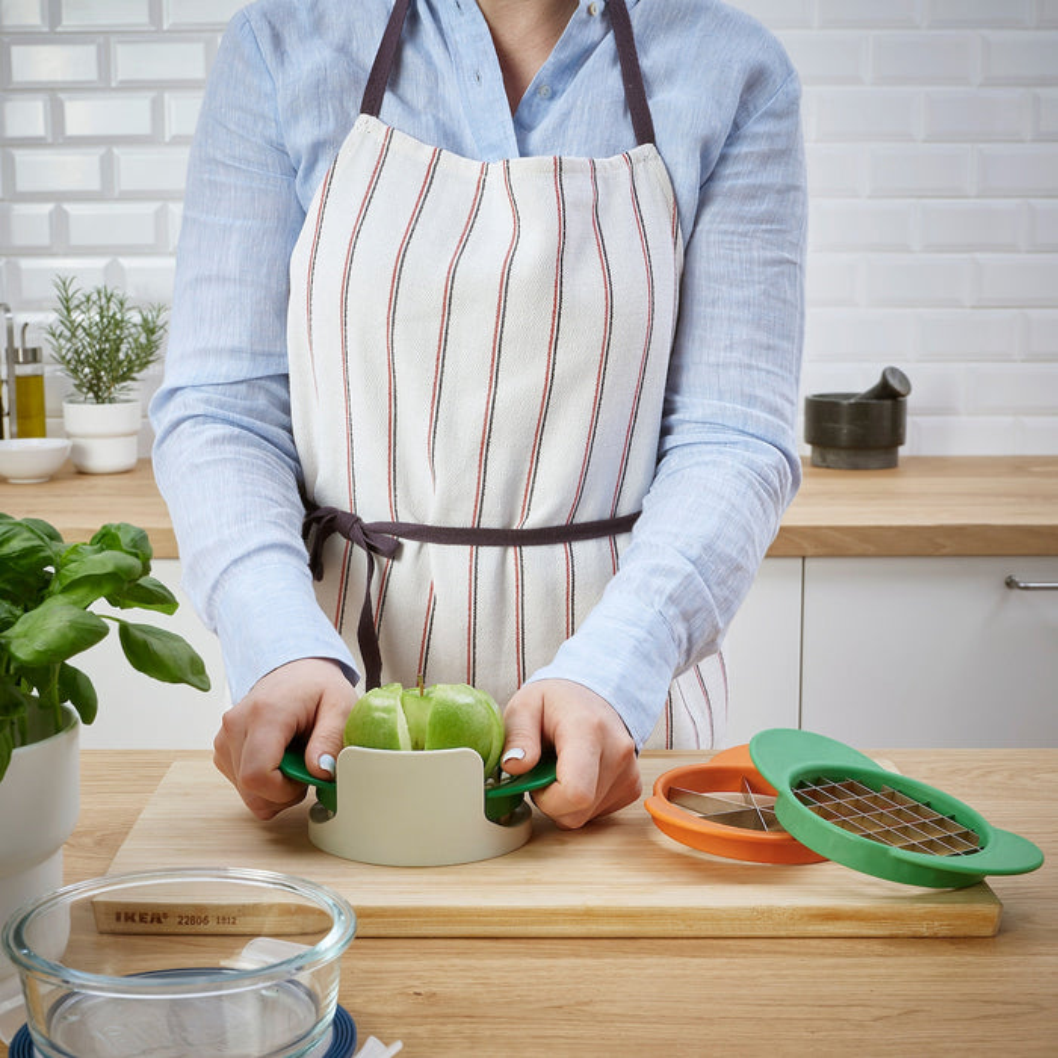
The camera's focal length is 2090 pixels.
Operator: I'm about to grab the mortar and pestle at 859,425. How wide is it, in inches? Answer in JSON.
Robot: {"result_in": 5.1}
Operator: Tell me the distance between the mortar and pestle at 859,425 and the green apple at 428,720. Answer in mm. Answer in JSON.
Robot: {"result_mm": 1307}
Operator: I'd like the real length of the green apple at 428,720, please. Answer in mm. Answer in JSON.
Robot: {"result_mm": 83}
